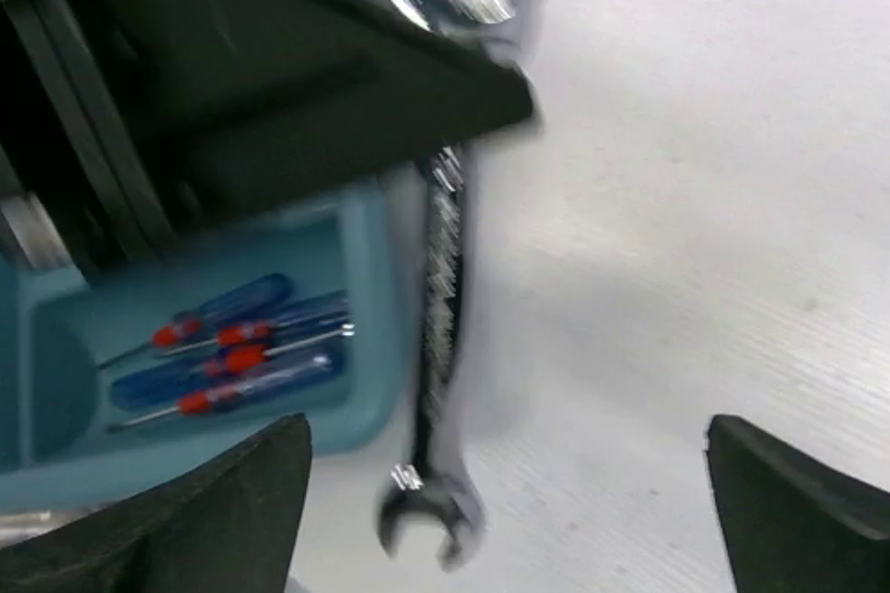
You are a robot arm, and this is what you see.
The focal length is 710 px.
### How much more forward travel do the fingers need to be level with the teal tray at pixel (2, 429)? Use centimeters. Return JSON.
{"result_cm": 15.3}

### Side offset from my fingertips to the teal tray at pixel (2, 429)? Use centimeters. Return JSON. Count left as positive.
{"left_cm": 30.3}

